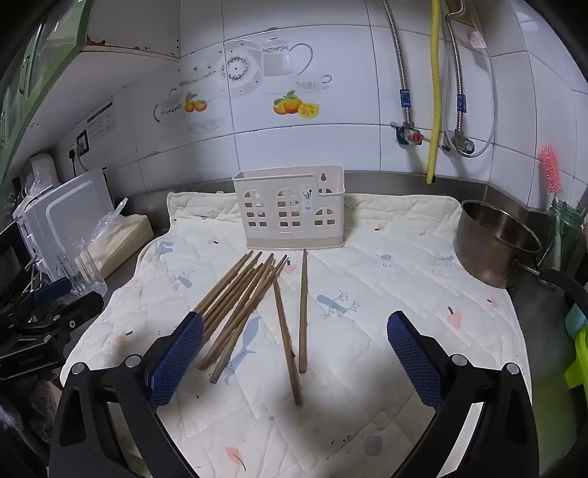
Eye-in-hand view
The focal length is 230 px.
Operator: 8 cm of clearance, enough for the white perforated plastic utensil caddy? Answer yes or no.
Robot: No
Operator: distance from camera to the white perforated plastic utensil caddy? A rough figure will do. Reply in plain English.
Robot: Looks like 38 cm.
